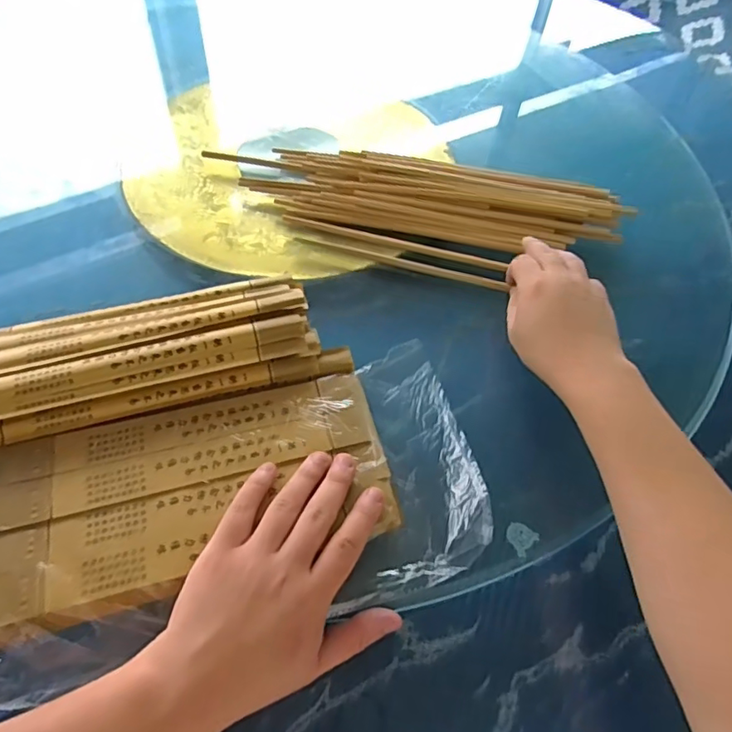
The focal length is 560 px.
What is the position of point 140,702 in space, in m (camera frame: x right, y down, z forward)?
(-0.120, 0.179, 0.296)

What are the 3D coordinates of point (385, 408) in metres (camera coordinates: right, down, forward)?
(0.016, 0.034, 0.444)

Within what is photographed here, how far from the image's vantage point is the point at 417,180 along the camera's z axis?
57.3 cm

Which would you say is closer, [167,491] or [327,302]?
[167,491]

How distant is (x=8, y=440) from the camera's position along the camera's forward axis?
0.390m

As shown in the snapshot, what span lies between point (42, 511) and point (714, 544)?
1.343 ft

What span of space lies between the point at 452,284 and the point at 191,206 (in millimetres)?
280

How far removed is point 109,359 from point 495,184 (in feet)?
1.326

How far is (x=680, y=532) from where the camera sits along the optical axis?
32.4 centimetres

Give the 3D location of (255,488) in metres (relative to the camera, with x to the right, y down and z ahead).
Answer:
(-0.074, 0.082, 0.372)

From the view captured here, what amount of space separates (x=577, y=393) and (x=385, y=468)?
150 millimetres

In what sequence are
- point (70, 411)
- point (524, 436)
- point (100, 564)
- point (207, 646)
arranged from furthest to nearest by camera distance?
point (524, 436) → point (70, 411) → point (100, 564) → point (207, 646)

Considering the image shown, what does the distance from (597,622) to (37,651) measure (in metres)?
0.370

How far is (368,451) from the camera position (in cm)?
40.3

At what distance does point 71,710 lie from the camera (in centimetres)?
29.5

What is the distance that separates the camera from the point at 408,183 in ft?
1.873

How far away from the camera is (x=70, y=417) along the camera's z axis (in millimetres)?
397

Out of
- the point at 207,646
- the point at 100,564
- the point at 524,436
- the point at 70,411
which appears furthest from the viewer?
the point at 524,436

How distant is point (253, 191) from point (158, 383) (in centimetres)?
26.2

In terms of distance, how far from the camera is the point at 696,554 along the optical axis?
31.3 centimetres

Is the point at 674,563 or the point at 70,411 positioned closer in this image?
the point at 674,563

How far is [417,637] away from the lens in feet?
1.272

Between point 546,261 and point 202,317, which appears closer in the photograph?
point 202,317
